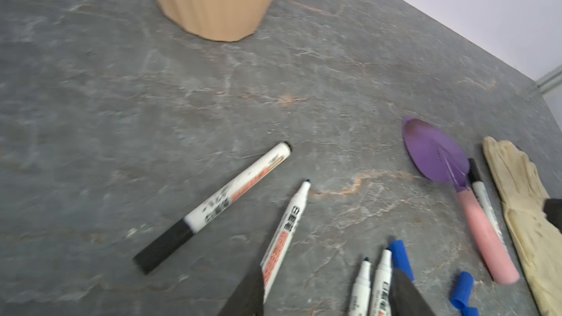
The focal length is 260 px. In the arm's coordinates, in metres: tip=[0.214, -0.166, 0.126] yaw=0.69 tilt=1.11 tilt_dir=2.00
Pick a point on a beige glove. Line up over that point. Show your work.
Beige glove: at (540, 249)
Spot straight below the gripper: (238, 308)
Error right in the picture ≈ 0.389 m
Error up in the picture ≈ 0.068 m
Picture right, in the arm's axes = (cos(yaw), sin(yaw)) = (cos(0.69), sin(0.69)) = (0.771, 0.637)
Picture up, in the arm's axes = (-sin(yaw), cos(yaw)) = (-0.637, 0.771)
Move = error right × picture right + error up × picture up = 0.389 × (0.771, 0.637) + 0.068 × (-0.637, 0.771) = (0.257, 0.300) m
Goal = tip + move = (0.214, -0.166) + (0.257, 0.300) = (0.471, 0.134) m
Length of the move = √(0.257² + 0.300²) = 0.395 m
Lined up to begin with (within 0.02 m)? 0.395 ≥ 0.02, so no
